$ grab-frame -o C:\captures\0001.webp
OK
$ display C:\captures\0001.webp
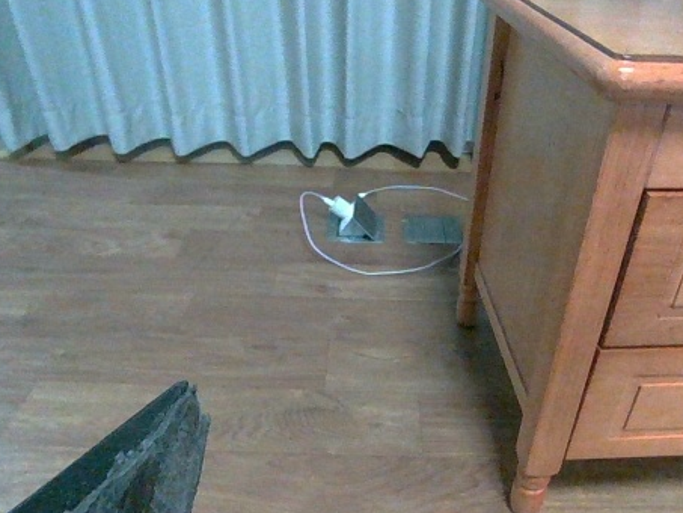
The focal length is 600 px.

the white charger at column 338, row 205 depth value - 50 inches
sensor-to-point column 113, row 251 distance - 46 inches
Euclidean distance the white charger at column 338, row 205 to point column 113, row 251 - 18 inches
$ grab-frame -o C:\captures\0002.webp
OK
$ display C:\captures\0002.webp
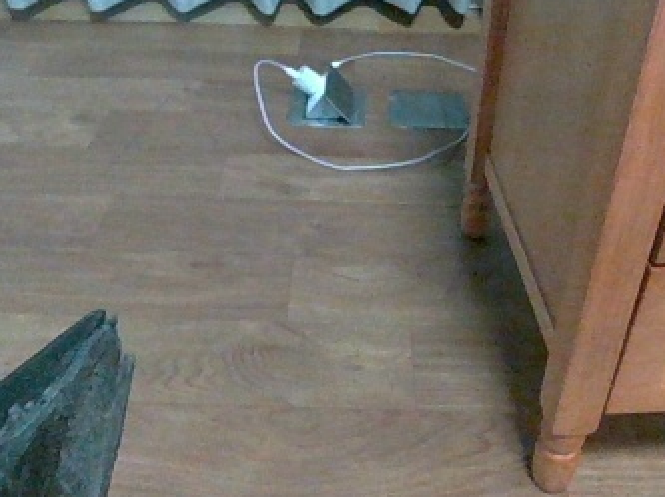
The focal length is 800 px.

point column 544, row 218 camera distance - 27 inches
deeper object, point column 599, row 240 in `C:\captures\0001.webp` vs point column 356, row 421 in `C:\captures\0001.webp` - point column 356, row 421 in `C:\captures\0001.webp`
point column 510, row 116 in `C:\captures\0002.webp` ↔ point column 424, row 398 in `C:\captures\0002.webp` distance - 12 inches
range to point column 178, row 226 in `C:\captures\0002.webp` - 40 inches
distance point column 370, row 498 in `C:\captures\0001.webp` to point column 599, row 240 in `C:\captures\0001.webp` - 17 inches
